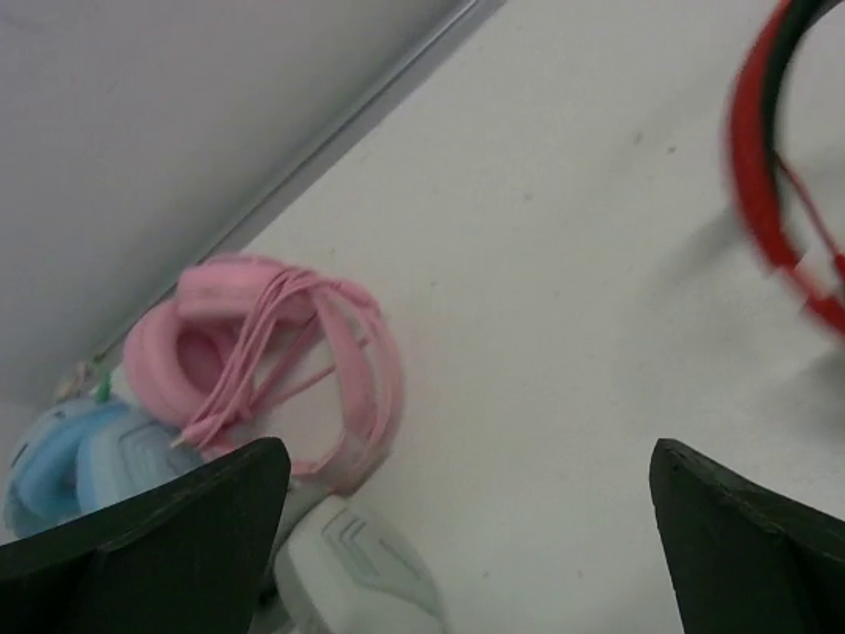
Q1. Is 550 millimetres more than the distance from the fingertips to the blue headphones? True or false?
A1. True.

